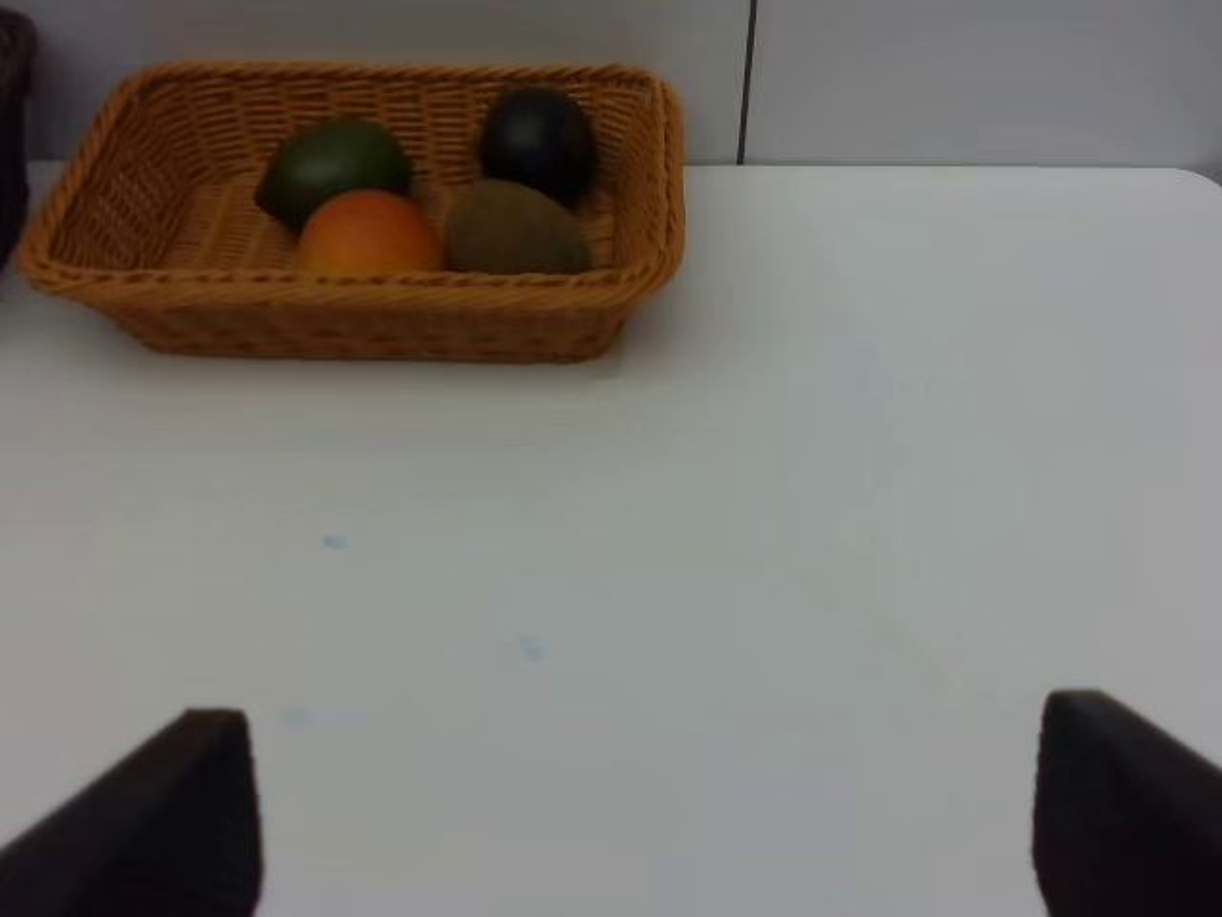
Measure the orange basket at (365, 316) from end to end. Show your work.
Actual size ≈ 26.7 cm
Edge pixels: (43, 207), (685, 215)
Size in the image = sqrt((685 - 43)^2 + (215 - 207)^2) = 642 px
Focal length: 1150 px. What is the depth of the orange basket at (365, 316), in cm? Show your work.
Distance from the camera = focal length * actual size / size in the image = 1150 * 26.7 / 642 = 47.8 cm
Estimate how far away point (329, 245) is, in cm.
47.6
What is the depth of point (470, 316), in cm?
46.4
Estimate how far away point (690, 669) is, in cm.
39.3
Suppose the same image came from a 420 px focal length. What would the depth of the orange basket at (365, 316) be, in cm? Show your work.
Distance from the camera = focal length * actual size / size in the image = 420 * 26.7 / 642 = 17.5 cm
